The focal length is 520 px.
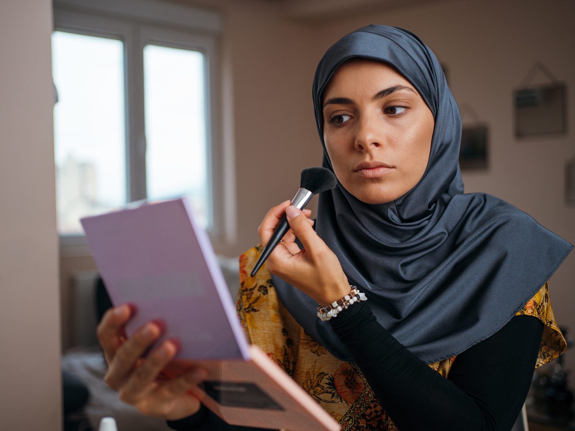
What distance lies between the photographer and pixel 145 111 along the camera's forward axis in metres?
3.80

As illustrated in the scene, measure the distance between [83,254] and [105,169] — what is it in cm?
61

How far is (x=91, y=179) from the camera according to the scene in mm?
3575

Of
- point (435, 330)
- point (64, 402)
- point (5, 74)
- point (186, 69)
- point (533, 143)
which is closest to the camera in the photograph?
point (435, 330)

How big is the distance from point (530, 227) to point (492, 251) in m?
0.09

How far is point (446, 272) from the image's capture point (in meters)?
0.91

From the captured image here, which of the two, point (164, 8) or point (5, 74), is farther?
point (164, 8)

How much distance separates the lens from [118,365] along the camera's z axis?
616mm

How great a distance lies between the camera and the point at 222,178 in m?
4.19

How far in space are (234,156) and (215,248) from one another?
2.41 feet

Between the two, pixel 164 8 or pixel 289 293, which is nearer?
pixel 289 293

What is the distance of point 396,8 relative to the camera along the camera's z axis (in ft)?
13.0

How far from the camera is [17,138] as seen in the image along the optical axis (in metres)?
1.12

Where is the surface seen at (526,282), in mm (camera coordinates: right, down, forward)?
(393, 110, 858)

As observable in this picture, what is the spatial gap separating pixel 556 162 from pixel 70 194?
3.13 meters

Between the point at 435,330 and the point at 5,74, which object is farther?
the point at 5,74

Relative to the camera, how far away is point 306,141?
14.9ft

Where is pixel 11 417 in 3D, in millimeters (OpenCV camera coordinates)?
(-591, 433, 1117)

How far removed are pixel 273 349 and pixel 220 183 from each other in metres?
3.27

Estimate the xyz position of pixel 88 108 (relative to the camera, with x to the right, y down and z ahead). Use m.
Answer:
(-1.36, -0.73, 3.56)

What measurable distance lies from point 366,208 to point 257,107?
11.1 feet

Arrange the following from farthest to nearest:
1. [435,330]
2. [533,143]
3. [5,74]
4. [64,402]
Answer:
1. [533,143]
2. [64,402]
3. [5,74]
4. [435,330]

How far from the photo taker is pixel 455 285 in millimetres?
889
